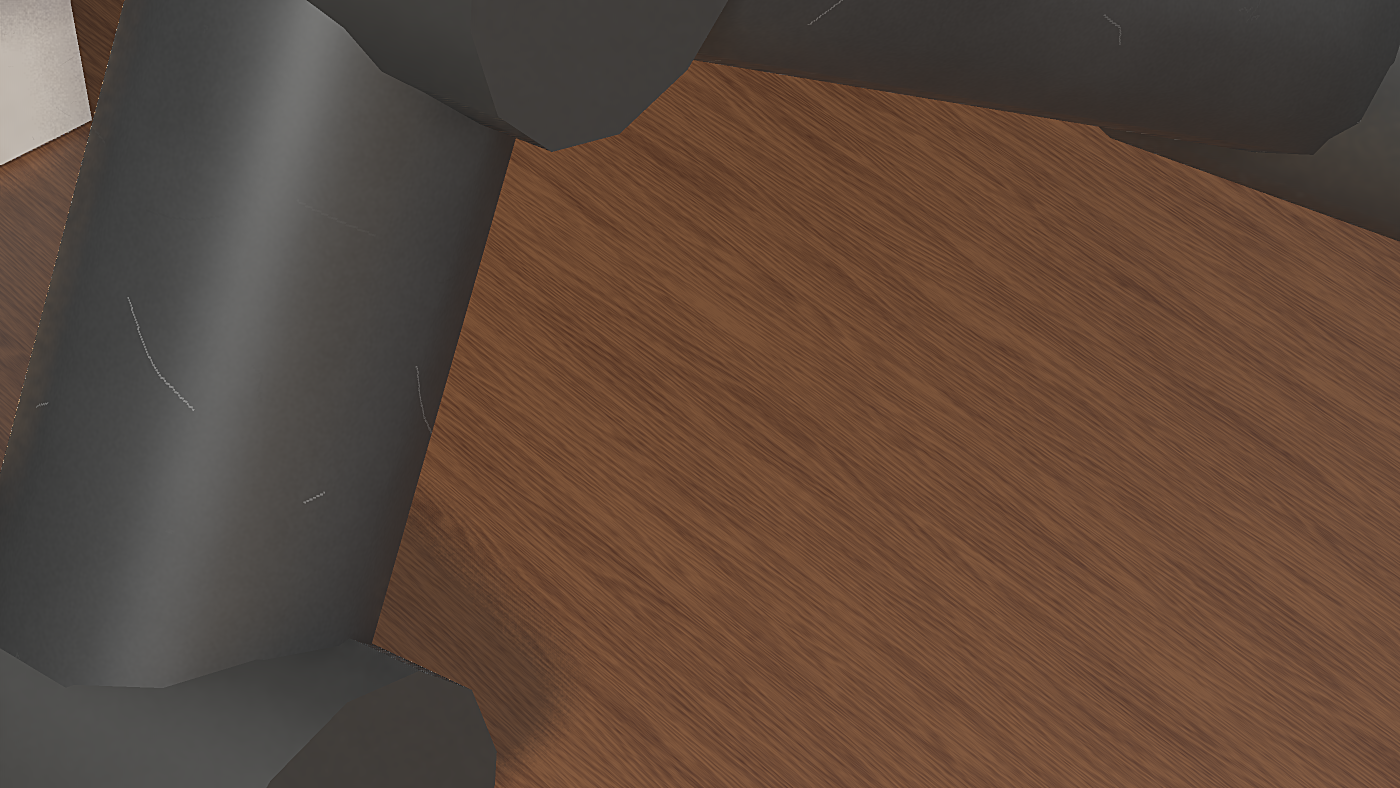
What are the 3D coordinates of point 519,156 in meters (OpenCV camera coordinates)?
(-0.112, -0.147, 2.480)

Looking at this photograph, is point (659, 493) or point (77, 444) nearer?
point (77, 444)

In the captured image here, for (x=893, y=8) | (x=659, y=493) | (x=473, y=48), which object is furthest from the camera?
(x=659, y=493)

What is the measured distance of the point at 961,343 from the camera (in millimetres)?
2330

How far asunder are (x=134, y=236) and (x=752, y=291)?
5.981 ft

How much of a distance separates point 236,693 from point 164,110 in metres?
0.08

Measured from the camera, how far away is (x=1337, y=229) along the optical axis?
2.39 metres

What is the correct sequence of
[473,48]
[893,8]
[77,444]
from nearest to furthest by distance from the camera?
[473,48] → [77,444] → [893,8]

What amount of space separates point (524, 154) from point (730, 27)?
6.208 ft

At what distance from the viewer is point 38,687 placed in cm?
56.4

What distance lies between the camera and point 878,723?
82.87 inches

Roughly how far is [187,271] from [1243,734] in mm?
1589

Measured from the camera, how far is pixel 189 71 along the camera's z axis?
548 mm

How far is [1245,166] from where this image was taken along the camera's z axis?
725 millimetres

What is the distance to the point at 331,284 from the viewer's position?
55.2 centimetres

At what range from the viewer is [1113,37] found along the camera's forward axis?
0.64 metres

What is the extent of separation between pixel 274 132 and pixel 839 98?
1.98 m

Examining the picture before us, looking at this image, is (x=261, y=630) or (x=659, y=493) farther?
(x=659, y=493)

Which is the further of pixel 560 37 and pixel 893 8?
pixel 893 8

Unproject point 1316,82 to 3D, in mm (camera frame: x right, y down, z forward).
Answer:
(105, -53, 683)

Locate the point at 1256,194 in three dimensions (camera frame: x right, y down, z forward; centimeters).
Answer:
(33.6, -12.0, 242.1)

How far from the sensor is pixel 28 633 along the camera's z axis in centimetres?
56.6

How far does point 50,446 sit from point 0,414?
1.78 meters
